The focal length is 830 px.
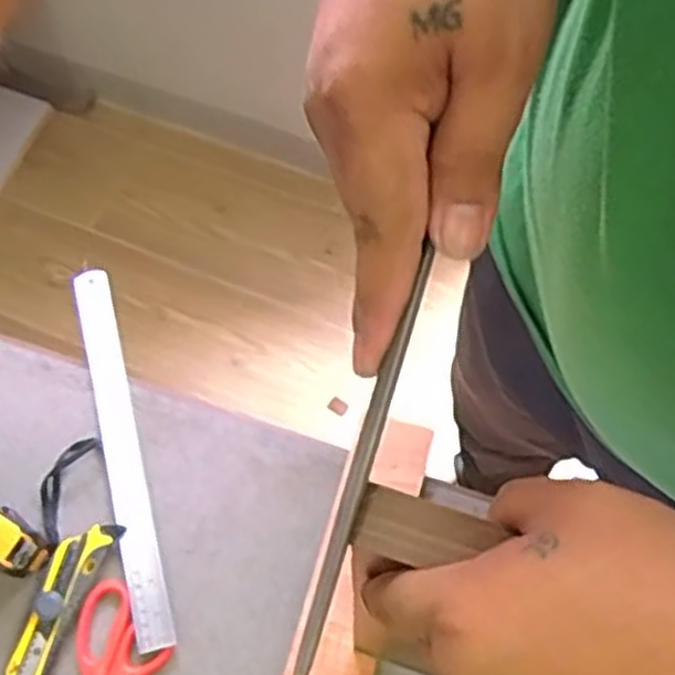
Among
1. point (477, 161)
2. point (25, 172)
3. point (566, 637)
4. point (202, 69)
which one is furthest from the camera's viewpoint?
point (202, 69)

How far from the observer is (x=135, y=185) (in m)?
1.43

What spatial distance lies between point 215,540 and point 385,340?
400 mm

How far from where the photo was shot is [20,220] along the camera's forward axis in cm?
143.6

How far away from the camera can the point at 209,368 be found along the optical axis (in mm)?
1301

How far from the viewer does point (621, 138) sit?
0.26 metres

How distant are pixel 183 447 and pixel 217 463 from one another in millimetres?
30

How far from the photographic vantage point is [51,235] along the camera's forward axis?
136.3 centimetres

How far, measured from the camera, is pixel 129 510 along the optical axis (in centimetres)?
62.5

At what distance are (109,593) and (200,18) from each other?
1.24 metres

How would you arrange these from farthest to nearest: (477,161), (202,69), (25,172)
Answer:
(202,69) → (25,172) → (477,161)

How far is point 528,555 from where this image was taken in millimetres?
237

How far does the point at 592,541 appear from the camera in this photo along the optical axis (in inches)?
9.13

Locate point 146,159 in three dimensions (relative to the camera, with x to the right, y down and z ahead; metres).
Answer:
(-0.336, -0.312, 1.458)

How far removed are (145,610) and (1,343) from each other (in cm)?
26.2

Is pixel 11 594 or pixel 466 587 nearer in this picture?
pixel 466 587

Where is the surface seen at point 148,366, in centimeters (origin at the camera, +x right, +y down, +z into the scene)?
(-29.5, 4.5, 128.4)

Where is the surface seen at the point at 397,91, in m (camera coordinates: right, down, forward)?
(0.017, -0.070, 0.238)

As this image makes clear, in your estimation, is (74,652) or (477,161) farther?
(74,652)

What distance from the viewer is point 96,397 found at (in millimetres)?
660

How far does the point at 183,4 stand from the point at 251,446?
1.14m

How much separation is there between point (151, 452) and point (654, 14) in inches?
19.94

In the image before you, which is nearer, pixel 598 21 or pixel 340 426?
pixel 598 21
